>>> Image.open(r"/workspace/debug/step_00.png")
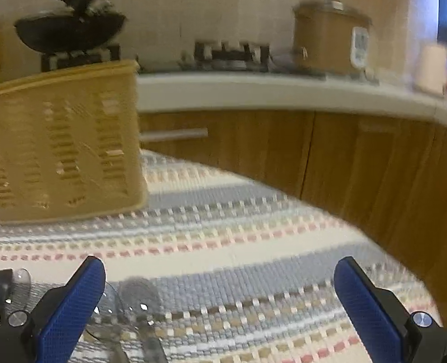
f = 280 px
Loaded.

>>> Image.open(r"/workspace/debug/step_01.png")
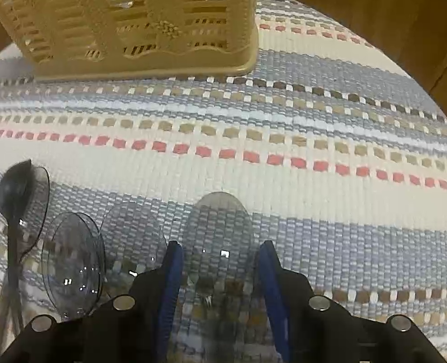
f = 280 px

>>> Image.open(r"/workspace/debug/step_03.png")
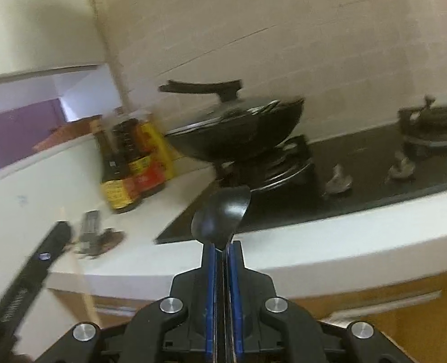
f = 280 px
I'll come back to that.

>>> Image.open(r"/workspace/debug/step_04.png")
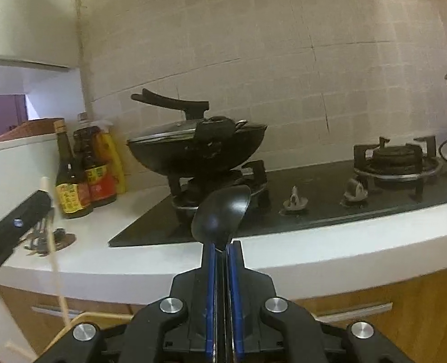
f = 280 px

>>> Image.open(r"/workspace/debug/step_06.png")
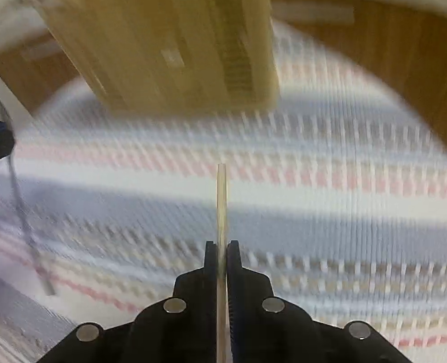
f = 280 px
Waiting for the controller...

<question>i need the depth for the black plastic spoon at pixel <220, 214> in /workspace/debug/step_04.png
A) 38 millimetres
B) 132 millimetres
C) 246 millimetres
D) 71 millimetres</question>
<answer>B</answer>
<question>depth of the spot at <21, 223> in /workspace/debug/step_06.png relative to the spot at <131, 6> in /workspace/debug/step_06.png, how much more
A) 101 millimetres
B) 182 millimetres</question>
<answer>A</answer>
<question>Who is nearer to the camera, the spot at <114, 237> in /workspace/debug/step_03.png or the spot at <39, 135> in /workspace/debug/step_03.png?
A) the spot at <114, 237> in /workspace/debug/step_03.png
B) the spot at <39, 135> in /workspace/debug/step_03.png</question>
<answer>A</answer>
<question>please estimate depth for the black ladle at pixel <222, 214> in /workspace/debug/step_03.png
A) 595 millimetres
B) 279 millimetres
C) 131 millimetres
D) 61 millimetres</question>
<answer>C</answer>
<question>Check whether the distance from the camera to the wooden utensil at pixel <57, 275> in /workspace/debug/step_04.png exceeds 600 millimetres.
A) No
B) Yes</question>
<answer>A</answer>
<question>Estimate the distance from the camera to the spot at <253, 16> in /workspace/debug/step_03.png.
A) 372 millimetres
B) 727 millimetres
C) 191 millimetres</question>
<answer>B</answer>
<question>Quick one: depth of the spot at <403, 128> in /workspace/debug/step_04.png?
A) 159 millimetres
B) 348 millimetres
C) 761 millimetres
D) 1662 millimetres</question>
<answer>C</answer>
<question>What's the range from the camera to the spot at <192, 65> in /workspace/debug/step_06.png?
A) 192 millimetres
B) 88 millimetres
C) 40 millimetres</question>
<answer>A</answer>
